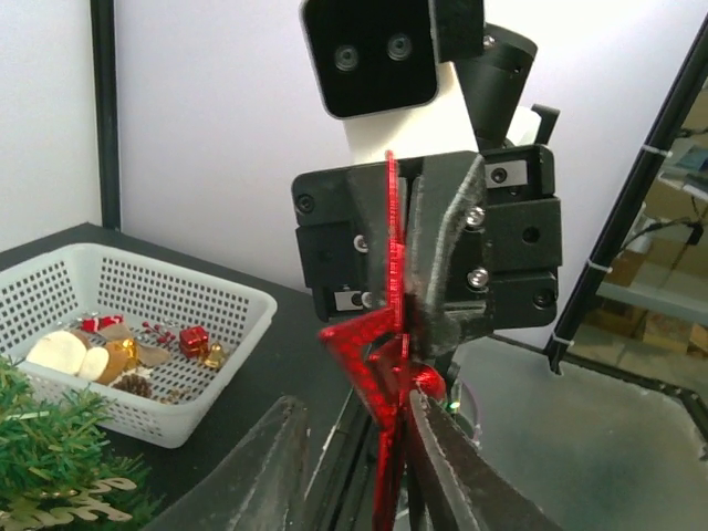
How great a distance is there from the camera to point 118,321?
65.7cm

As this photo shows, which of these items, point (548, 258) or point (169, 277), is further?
point (169, 277)

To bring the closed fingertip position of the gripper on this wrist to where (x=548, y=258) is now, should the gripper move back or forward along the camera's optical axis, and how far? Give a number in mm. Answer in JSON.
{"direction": "forward", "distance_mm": 69}

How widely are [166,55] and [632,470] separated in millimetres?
1081

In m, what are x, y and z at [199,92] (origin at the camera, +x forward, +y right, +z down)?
(0.860, -0.311, -0.351)

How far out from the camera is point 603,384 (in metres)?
0.81

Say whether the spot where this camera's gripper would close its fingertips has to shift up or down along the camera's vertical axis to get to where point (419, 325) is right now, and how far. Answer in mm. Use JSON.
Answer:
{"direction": "up", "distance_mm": 21}

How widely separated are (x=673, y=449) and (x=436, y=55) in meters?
0.81

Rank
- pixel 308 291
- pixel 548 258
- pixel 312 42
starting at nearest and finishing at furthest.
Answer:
pixel 312 42 → pixel 548 258 → pixel 308 291

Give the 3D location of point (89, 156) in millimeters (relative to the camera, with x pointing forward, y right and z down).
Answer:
(920, -570, -239)

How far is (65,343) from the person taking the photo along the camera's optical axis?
553 millimetres

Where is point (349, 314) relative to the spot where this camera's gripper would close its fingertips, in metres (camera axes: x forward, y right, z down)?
(0.092, -0.003, -0.013)

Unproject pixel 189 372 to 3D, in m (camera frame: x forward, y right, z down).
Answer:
(0.615, -0.236, 0.148)

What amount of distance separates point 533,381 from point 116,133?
98.8 cm

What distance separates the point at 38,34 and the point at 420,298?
950 millimetres

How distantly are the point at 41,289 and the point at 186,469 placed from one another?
0.35 metres

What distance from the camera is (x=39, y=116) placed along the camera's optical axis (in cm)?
78.8

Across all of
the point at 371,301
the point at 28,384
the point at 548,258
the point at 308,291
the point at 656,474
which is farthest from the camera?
the point at 308,291

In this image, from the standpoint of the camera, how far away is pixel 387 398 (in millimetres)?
86

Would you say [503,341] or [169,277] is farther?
[503,341]

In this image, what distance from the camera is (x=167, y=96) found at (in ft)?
2.89

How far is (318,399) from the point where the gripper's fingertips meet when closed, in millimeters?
559

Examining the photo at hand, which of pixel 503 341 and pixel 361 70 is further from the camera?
pixel 503 341

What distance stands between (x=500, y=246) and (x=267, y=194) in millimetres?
793

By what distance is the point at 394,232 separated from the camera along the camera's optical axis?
0.372 ft

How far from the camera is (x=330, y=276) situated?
0.18 m

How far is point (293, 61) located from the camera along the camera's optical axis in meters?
0.79
